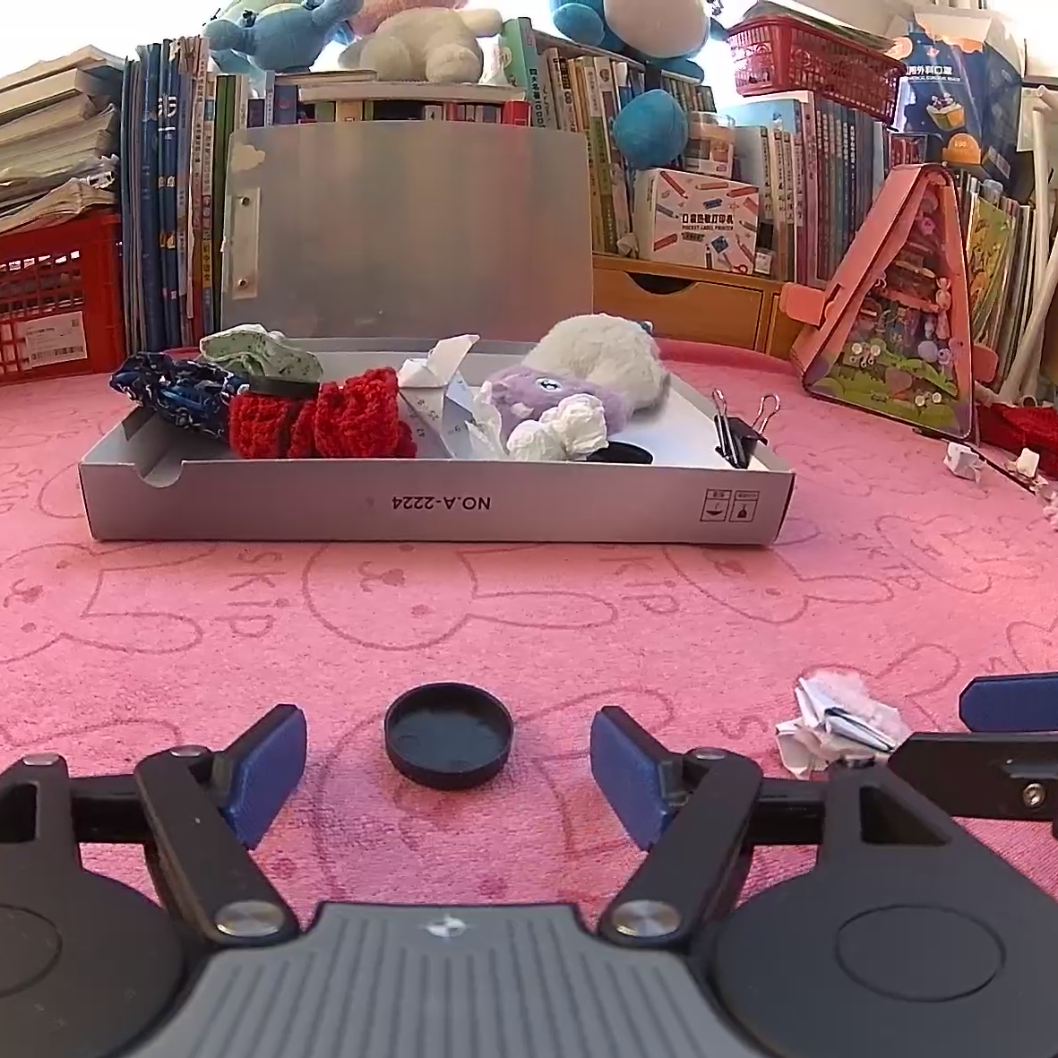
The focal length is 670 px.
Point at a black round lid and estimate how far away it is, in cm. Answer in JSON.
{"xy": [449, 735], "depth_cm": 16.8}
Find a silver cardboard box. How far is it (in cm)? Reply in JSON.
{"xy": [434, 516], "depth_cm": 25.6}
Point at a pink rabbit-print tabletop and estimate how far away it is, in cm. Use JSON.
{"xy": [4, 628], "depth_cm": 19.9}
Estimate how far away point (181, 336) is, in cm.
53.0
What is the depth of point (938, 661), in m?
0.206
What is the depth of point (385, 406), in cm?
27.2
